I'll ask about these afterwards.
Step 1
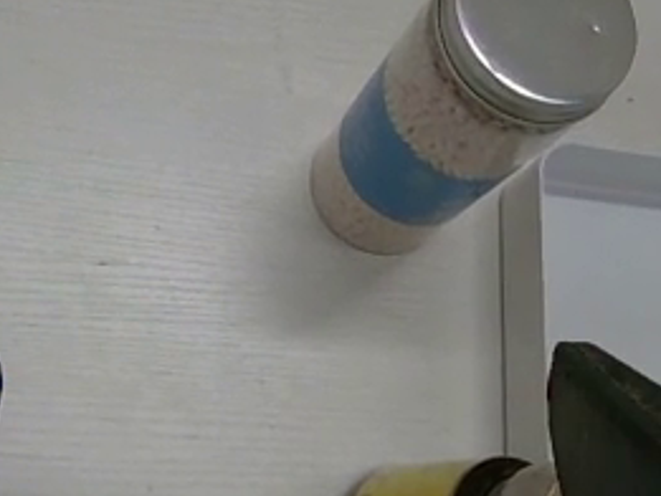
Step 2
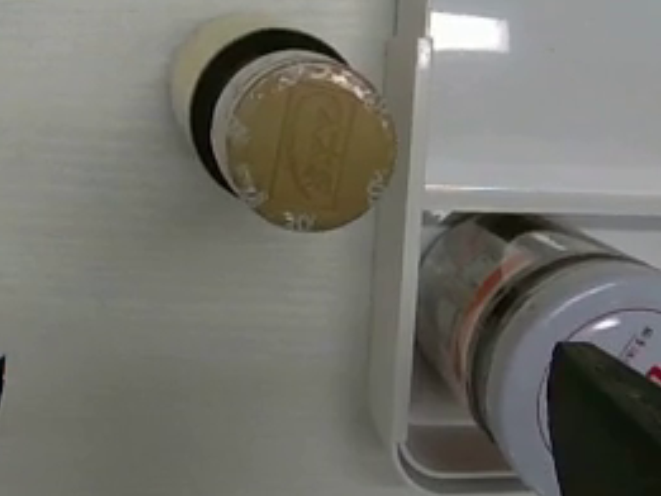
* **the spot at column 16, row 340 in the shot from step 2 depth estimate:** 309 millimeters
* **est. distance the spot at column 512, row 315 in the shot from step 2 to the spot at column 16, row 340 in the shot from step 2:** 160 millimeters
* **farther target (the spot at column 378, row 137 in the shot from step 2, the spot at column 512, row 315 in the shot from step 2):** The spot at column 512, row 315 in the shot from step 2
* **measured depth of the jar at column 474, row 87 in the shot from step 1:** 280 millimeters
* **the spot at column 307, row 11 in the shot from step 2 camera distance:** 303 millimeters
